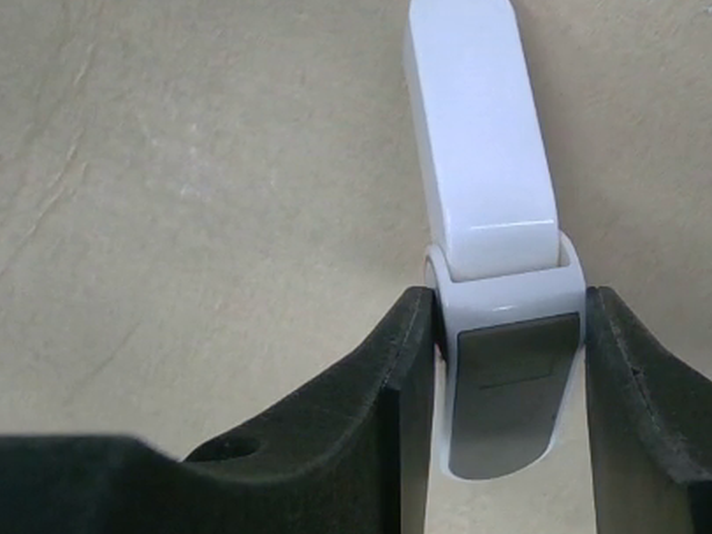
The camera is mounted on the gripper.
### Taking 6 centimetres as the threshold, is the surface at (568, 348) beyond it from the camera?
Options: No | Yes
Yes

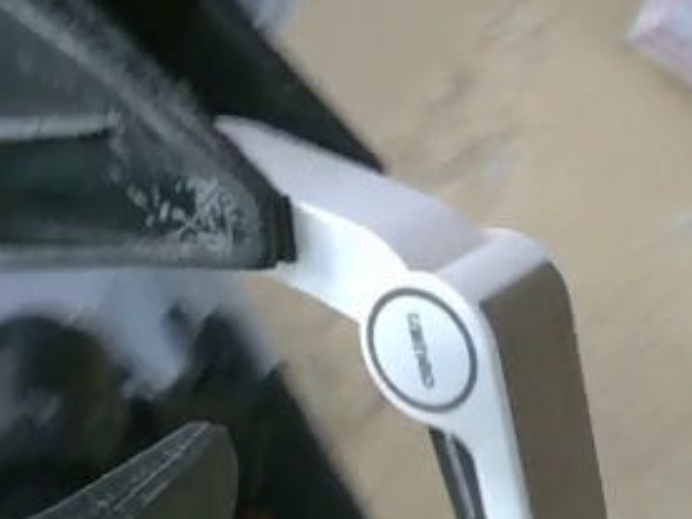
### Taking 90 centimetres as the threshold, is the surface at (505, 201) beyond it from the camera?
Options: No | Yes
No

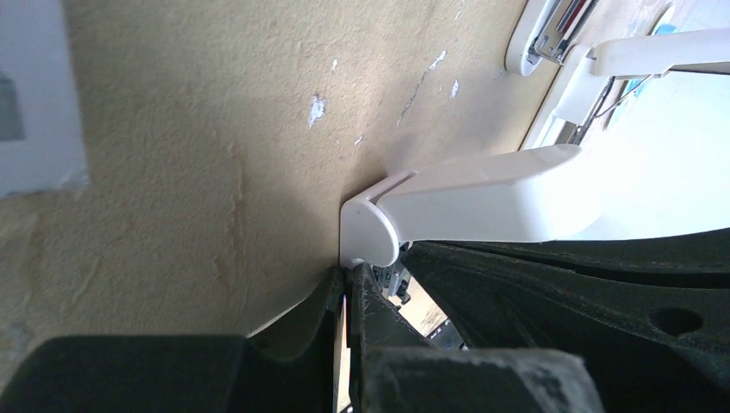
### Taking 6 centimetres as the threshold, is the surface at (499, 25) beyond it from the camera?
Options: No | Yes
Yes

